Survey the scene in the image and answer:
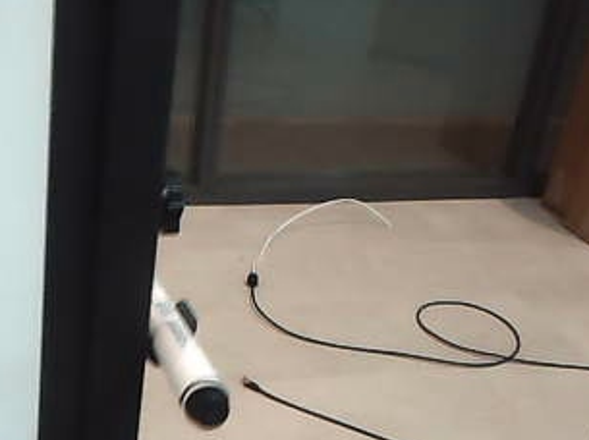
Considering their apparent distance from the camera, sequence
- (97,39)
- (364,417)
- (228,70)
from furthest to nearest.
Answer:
(228,70) → (364,417) → (97,39)

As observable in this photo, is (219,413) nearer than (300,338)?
Yes

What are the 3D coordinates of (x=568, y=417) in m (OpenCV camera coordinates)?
(0.559, 0.408, 1.868)

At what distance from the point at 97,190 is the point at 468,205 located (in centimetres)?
273.9

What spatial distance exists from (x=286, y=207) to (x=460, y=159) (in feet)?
1.945

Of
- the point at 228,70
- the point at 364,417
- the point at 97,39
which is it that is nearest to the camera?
the point at 97,39

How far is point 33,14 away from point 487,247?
8.120 ft

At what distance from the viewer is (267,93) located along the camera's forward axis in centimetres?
250.0

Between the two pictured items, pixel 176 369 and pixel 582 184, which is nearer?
pixel 176 369

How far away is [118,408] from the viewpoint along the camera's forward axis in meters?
0.314

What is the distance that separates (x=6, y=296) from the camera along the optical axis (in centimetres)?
29.2

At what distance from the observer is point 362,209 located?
2781 mm

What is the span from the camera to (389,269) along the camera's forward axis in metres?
2.402

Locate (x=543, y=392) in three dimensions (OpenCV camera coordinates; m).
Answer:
(0.531, 0.373, 1.951)

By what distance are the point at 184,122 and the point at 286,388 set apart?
3.117 feet

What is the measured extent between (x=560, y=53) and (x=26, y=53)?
2692 millimetres

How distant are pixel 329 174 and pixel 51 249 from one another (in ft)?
7.928

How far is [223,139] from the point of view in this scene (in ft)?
8.197

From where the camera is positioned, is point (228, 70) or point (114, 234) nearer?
point (114, 234)

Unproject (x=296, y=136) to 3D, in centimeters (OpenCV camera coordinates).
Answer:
(0.4, -24.5, 260.0)

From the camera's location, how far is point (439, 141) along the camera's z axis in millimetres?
2813

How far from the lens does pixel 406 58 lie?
2.637 meters

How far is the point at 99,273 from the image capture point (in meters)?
0.288
